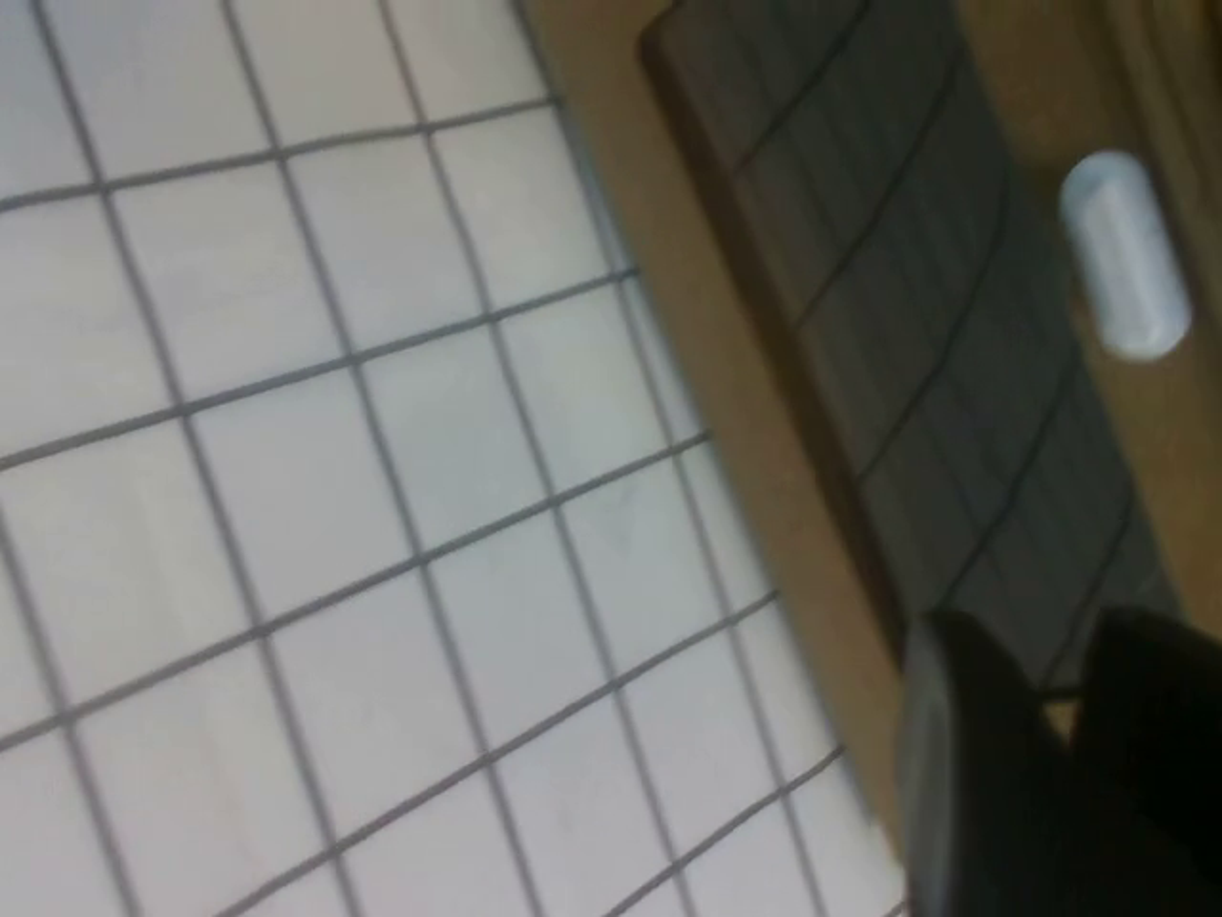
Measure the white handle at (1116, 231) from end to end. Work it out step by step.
Real size ≈ 4.0 cm
Opposite edges: (1091, 155), (1158, 359)
Apparent size = √((1158 − 1091)² + (359 − 155)²) = 215 px
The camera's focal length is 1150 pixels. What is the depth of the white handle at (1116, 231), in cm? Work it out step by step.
Distance from the camera = focal length × real size / apparent size = 1150 × 4.0 / 215 = 21.4 cm
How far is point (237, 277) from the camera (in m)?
0.27
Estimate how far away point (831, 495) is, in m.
0.30
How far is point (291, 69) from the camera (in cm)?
28.7
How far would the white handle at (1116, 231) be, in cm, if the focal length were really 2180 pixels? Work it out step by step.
Distance from the camera = focal length × real size / apparent size = 2180 × 4.0 / 215 = 40.6 cm
